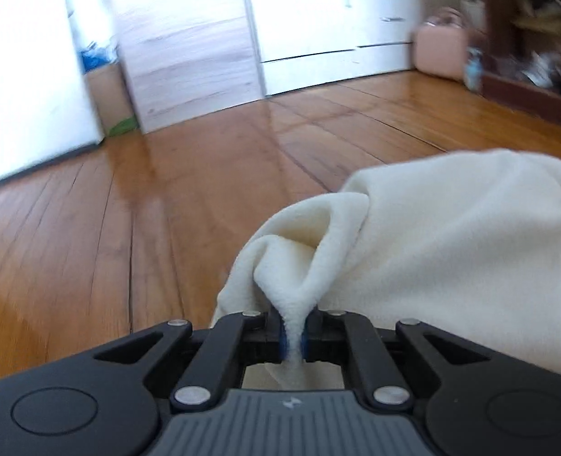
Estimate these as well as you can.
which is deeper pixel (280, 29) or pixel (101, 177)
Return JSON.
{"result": "pixel (280, 29)"}
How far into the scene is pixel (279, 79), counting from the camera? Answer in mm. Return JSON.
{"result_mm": 1128}
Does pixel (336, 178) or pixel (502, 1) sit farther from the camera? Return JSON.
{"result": "pixel (502, 1)"}
